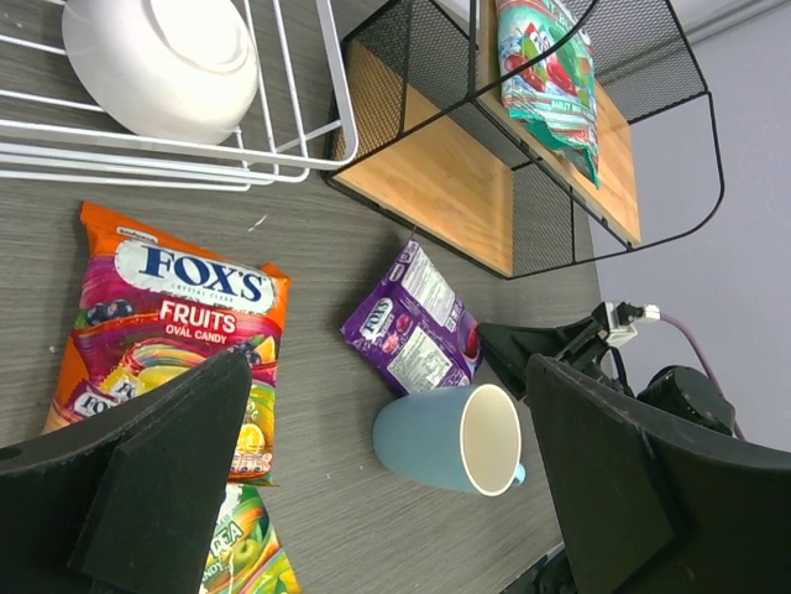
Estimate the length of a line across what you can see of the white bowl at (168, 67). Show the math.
True span ≈ 9.9 cm
Opposite edges: (76, 71), (257, 71)
Apparent span = 257 - 76 = 181 px
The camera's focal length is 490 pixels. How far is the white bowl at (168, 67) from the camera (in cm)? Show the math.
Distance from the camera = focal length · true span / apparent span = 490 · 9.9 / 181 = 26.8 cm
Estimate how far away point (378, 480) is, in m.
0.413
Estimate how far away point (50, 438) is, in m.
0.078
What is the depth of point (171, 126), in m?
0.280
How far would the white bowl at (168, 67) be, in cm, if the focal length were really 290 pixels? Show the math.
Distance from the camera = focal length · true span / apparent span = 290 · 9.9 / 181 = 15.9 cm
